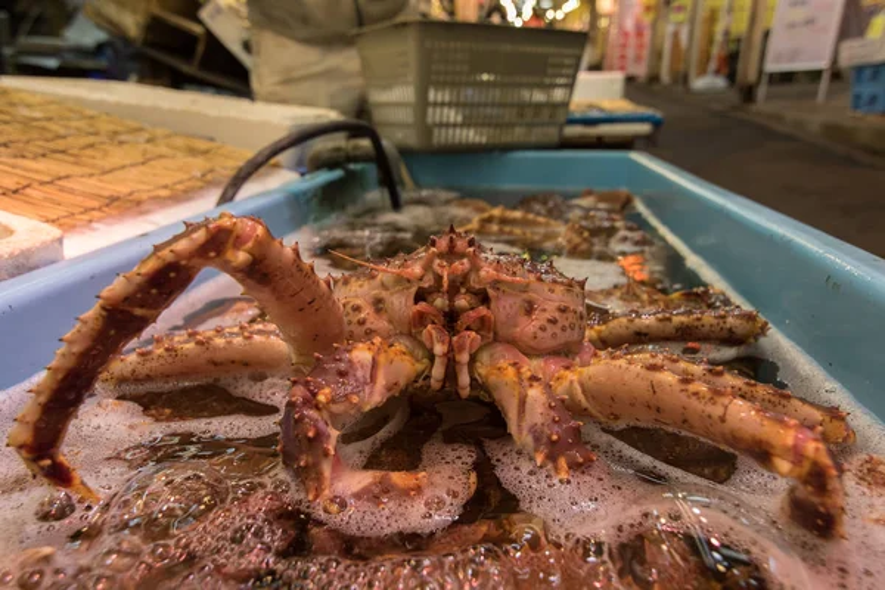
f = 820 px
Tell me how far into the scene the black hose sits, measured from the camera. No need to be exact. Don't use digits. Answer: One thousand eighty-nine millimetres
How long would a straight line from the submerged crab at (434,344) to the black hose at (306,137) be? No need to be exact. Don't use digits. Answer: Six hundred thirty millimetres
